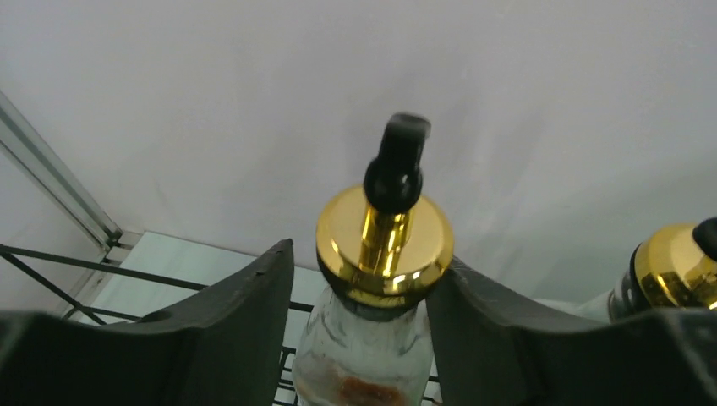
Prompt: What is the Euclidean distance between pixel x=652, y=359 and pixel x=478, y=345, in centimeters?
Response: Around 5 centimeters.

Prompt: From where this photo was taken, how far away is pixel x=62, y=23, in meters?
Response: Around 0.30 meters.

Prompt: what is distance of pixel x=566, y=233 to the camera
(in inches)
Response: Around 14 inches.

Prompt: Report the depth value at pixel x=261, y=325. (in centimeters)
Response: Around 10 centimeters.

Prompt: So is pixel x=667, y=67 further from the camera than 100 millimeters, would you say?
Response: Yes.

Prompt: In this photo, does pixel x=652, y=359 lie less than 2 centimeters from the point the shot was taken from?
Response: No.

